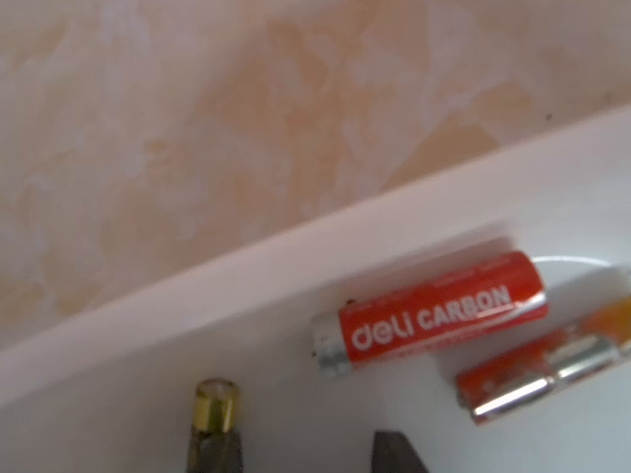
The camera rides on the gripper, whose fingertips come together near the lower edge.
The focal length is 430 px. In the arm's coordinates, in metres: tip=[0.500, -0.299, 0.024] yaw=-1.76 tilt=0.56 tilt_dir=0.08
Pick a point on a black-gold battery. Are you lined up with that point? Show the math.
Black-gold battery: pixel (215, 407)
Spot straight below the gripper: (310, 434)
Gap right in the picture ≈ -0.023 m
Gap up in the picture ≈ 0.007 m
Picture right, in the arm's axes = (cos(yaw), sin(yaw)) = (cos(-1.76), sin(-1.76)) = (-0.188, -0.982)
Picture up, in the arm's axes = (-sin(yaw), cos(yaw)) = (0.982, -0.188)
Move = gap right × picture right + gap up × picture up = -0.023 × (-0.188, -0.982) + 0.007 × (0.982, -0.188) = (0.011, 0.021) m
Goal = tip + move = (0.500, -0.299) + (0.011, 0.021) = (0.511, -0.278) m
Distance to move = √(0.011² + 0.021²) = 0.024 m
Lined up (within 0.02 m)? 0.024 ≥ 0.02, so no
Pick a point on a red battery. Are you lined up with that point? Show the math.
Red battery: pixel (488, 297)
Spot straight below the gripper: (310, 434)
Gap right in the picture ≈ 0.040 m
Gap up in the picture ≈ 0.034 m
Picture right, in the arm's axes = (cos(yaw), sin(yaw)) = (cos(-1.76), sin(-1.76)) = (-0.188, -0.982)
Picture up, in the arm's axes = (-sin(yaw), cos(yaw)) = (0.982, -0.188)
Move = gap right × picture right + gap up × picture up = 0.040 × (-0.188, -0.982) + 0.034 × (0.982, -0.188) = (0.026, -0.046) m
Goal = tip + move = (0.500, -0.299) + (0.026, -0.046) = (0.526, -0.345) m
Distance to move = √(0.026² + (-0.046)²) = 0.053 m
Lined up (within 0.02 m)? 0.053 ≥ 0.02, so no
